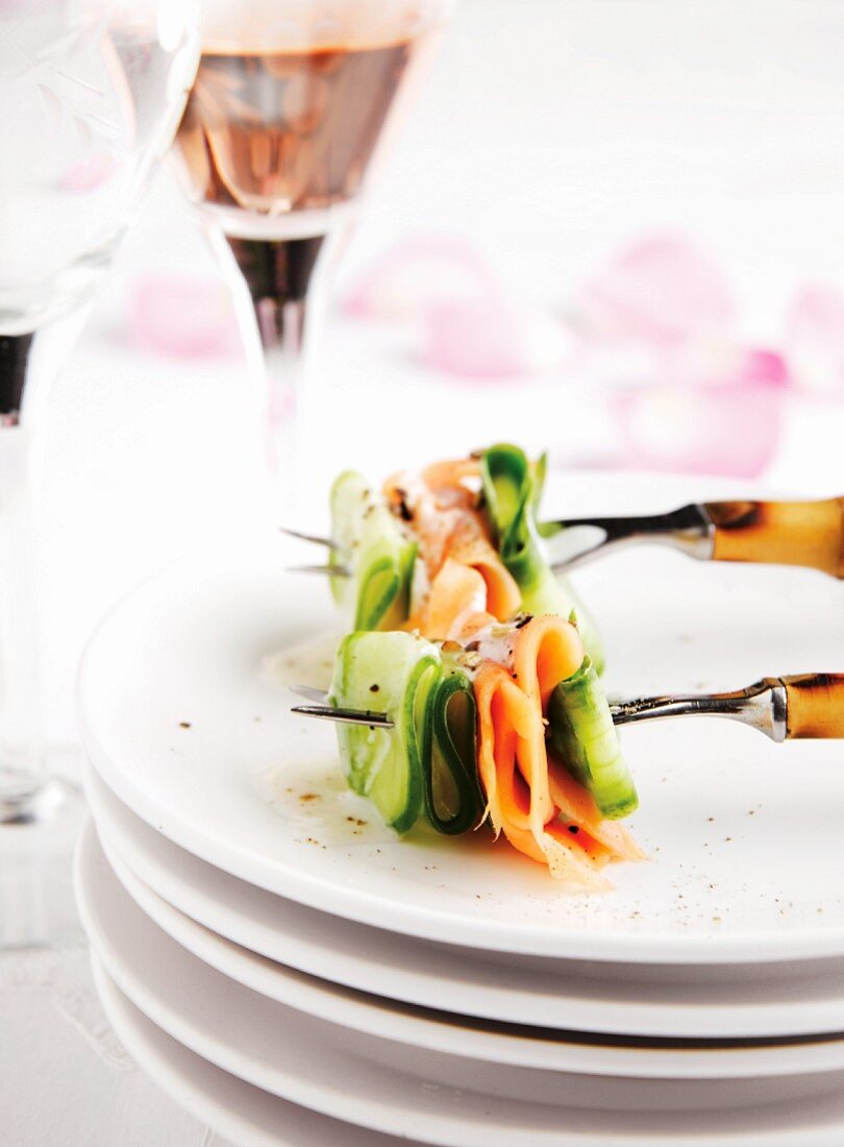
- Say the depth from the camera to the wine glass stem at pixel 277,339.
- Depth: 609 millimeters.
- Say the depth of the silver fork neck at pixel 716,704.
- Depth: 450 millimeters.
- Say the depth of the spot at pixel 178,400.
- Depth: 817 millimeters.
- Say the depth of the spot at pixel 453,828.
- Depth: 434 millimeters.
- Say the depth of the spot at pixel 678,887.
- Depth: 421 millimeters.
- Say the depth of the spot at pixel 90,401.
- Depth: 823 millimeters.
